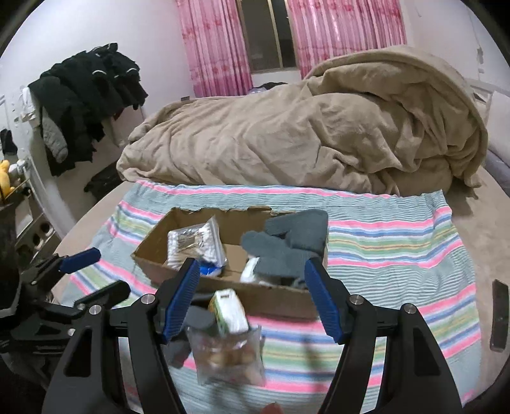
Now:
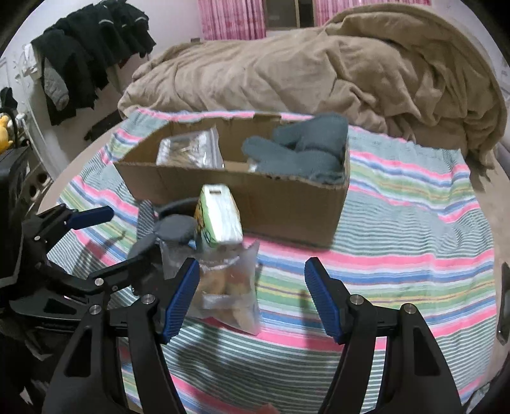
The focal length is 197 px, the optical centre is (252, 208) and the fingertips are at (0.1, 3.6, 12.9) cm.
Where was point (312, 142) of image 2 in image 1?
[298, 242]
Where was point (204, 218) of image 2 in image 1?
[218, 315]
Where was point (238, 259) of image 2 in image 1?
[246, 341]
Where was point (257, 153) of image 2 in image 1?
[253, 249]
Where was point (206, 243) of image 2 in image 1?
[222, 332]
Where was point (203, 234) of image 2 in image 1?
[219, 325]
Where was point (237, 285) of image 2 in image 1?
[247, 358]
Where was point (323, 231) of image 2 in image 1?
[309, 312]
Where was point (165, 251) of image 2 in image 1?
[190, 334]
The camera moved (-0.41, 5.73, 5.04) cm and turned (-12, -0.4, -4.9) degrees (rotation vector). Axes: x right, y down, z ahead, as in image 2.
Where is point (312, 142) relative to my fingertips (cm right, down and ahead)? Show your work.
In image 1: (298, 242)
Lens distortion: too large to triangulate
Depth by eye ≈ 16.9 cm
Right of the camera ≈ 5.6 cm
Down from the camera ≈ -6.1 cm
From the fingertips = (right, down, depth) - fingertips = (5.6, -6.1, 16.9) - (0.1, 3.6, 12.9) = (5.5, -9.7, 4.0) cm
Would the fingertips close on that exact spot? no
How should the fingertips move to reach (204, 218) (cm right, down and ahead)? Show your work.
In image 1: (218, 315)
Lens distortion: too large to triangulate
Depth by eye ≈ 13.7 cm
Right of the camera = (x - centre x) × depth / focal length = (204 - 252) × 13.7 / 197 = -3.3 cm
Down from the camera = (y - centre y) × depth / focal length = (218 - 208) × 13.7 / 197 = 0.7 cm
From the fingertips = (right, down, depth) - fingertips = (-3.3, 0.7, 13.7) - (0.1, 3.6, 12.9) = (-3.4, -2.9, 0.8) cm
Would the fingertips close on that exact spot? no
